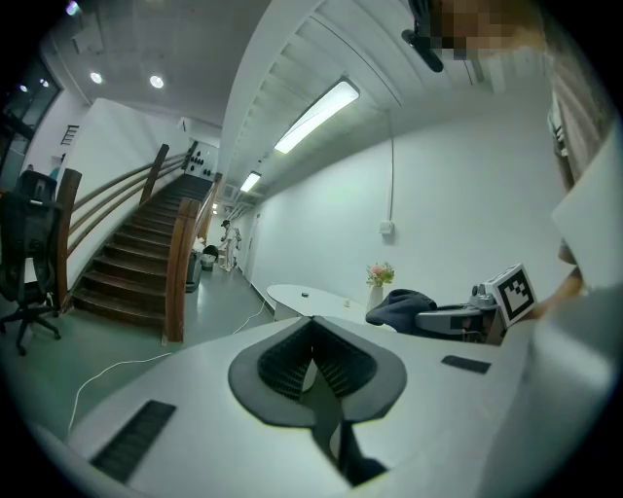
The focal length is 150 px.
**Question:** Need depth of the point at column 234, row 243 from the camera. No need to be exact. Write numbers in words.
**Answer:** thirteen feet

**Question:** Compute the depth of the point at column 298, row 180 in camera coordinates. No need to be exact. Write numbers in words.
**Answer:** eight feet

**Question:** Let me check the distance from the point at column 384, row 240 to the point at column 298, row 180. No need to be exact. Write numbers in words.
**Answer:** six feet

**Question:** The point at column 281, row 313 is how far from the camera? No need to be exact. Write numbers in words.
**Answer:** three feet

**Question:** What's nearer the camera in this picture, the point at column 384, row 240 or the point at column 183, row 189?
**Answer:** the point at column 384, row 240

**Question:** The point at column 205, row 151 and the point at column 178, row 302: which of them is farther from the lens?
**Answer:** the point at column 205, row 151

**Question:** Between the point at column 178, row 302 and the point at column 281, row 313, what's the distance? No need to be exact. Write numbers in words.
**Answer:** three feet

